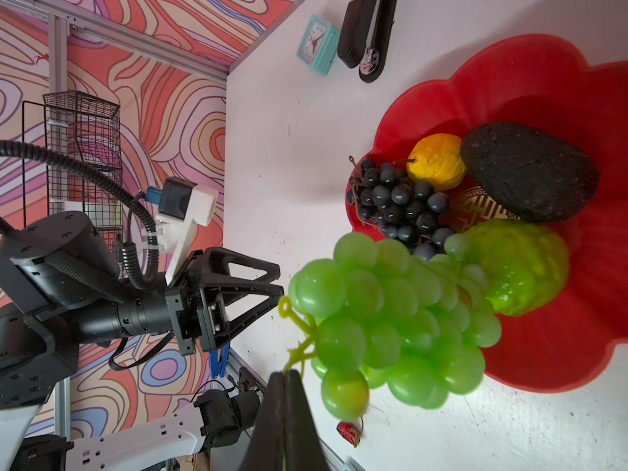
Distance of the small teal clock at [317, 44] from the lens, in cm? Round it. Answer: Depth: 40 centimeters.
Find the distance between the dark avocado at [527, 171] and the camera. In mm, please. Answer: Looks like 203 millimeters.
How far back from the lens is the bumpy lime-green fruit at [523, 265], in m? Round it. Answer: The camera is 0.20 meters from the bumpy lime-green fruit at [523, 265].
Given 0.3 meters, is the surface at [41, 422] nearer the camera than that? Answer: No
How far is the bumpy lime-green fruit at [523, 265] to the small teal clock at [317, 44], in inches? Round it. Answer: That's roughly 15 inches.
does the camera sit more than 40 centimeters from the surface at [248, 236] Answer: Yes
